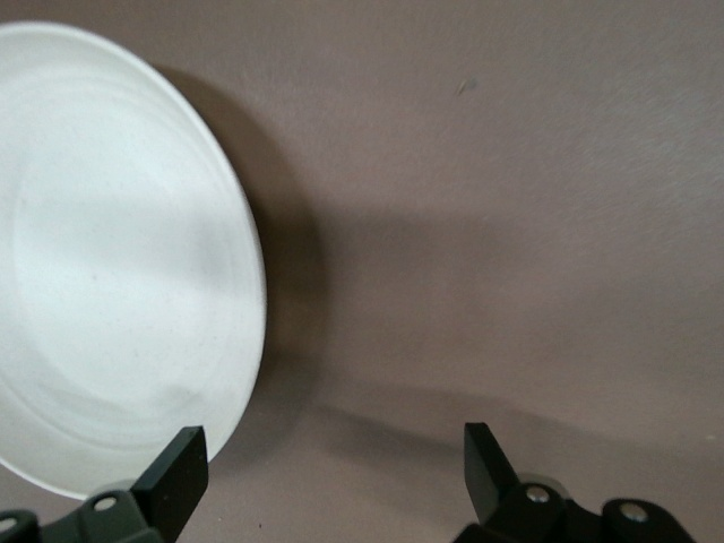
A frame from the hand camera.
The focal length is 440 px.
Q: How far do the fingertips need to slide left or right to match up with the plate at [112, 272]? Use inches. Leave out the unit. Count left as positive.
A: 4.1
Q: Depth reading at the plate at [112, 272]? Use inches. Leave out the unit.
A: 7.9
